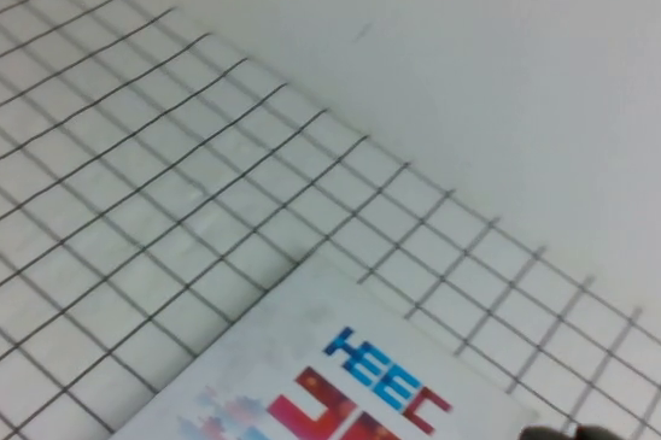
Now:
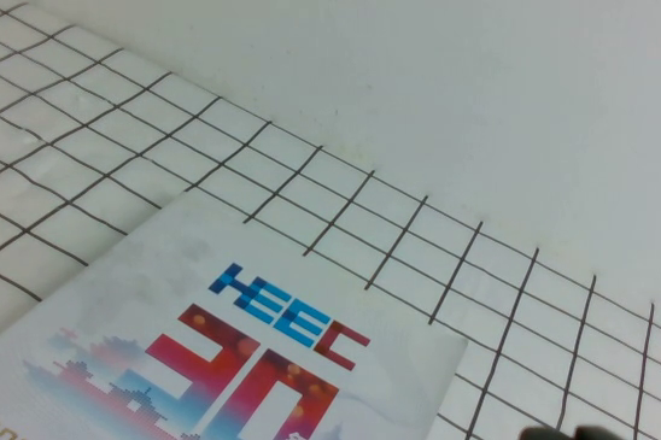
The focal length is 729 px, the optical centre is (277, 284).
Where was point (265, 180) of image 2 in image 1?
[391, 231]
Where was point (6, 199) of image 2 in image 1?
[175, 256]
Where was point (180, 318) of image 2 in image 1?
[296, 379]
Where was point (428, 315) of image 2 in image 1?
[513, 377]
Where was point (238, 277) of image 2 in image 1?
[348, 341]
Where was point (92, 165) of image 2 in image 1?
[244, 219]
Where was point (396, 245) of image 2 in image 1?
[500, 302]
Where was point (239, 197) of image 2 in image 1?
[364, 249]
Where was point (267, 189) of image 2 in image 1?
[390, 241]
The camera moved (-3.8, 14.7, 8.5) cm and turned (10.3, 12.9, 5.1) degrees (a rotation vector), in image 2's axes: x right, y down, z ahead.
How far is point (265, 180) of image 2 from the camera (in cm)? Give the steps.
Match in image 1: (391, 231)
Lens distortion: small
Without the rotation = (391, 231) rotated by (-10.3, -12.9, -5.1) degrees = (226, 360)
Disparity in y = 360 − 180 = 180 px
Pixels from centre = 360 − 284 = 76 px
Depth = (focal length × move down − pixels from centre × move ahead) / disparity = (729 × 14.7 − 76 × 8.5) / 180 = (10716.3 − 646) / 180 = 10070.3 / 180 = 55.9 cm
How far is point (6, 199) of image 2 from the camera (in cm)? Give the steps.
Match in image 1: (175, 256)
Lens distortion: small
Without the rotation = (175, 256) rotated by (-10.3, -12.9, -5.1) degrees = (1, 408)
Disparity in y = 408 − 199 = 209 px
Pixels from centre = 408 − 284 = 124 px
Depth = (focal length × move down − pixels from centre × move ahead) / disparity = (729 × 14.7 − 124 × 8.5) / 209 = (10716.3 − 1054) / 209 = 9662.3 / 209 = 46.2 cm
